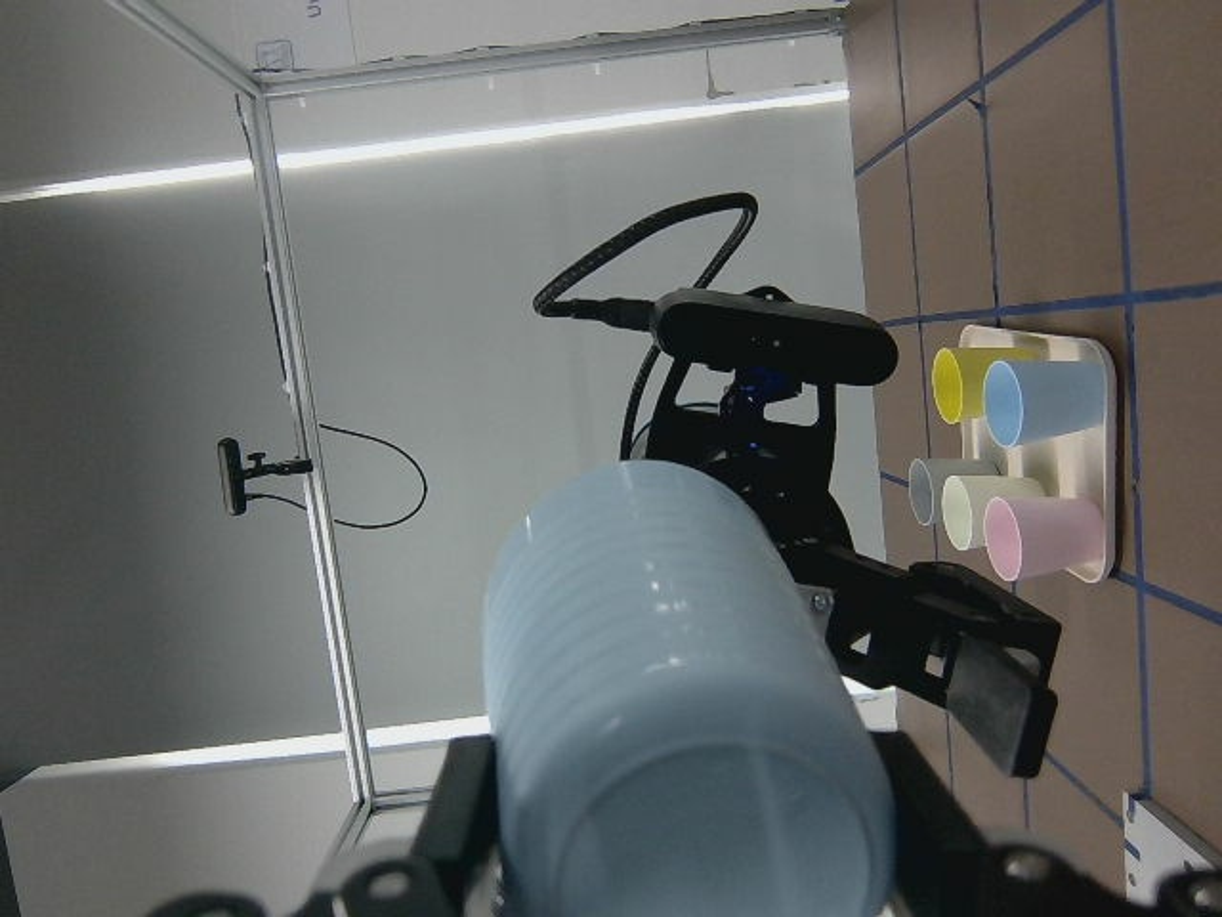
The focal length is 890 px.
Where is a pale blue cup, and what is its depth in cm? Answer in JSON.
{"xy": [1037, 400], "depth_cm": 73.8}
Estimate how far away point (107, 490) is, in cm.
222.2
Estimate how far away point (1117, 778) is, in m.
0.814
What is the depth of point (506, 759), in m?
0.133
